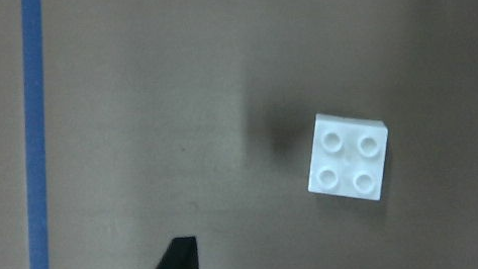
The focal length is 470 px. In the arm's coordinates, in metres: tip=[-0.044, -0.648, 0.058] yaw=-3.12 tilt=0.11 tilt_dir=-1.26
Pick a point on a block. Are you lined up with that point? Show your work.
Block: at (348, 156)
Spot straight below the gripper: (338, 193)
Error right in the picture ≈ 0.004 m
Error up in the picture ≈ 0.021 m
Picture right, in the arm's axes = (cos(yaw), sin(yaw)) = (cos(-3.12), sin(-3.12)) = (-1.000, -0.022)
Picture up, in the arm's axes = (-sin(yaw), cos(yaw)) = (0.022, -1.000)
Move = error right * picture right + error up * picture up = 0.004 * (-1.000, -0.022) + 0.021 * (0.022, -1.000) = (-0.004, -0.021) m
New position = tip + move = (-0.044, -0.648) + (-0.004, -0.021) = (-0.048, -0.669) m
Distance to move = sqrt((-0.004)^2 + (-0.021)^2) = 0.021 m
Lined up (within 0.02 m)? 0.021 >= 0.02, so no
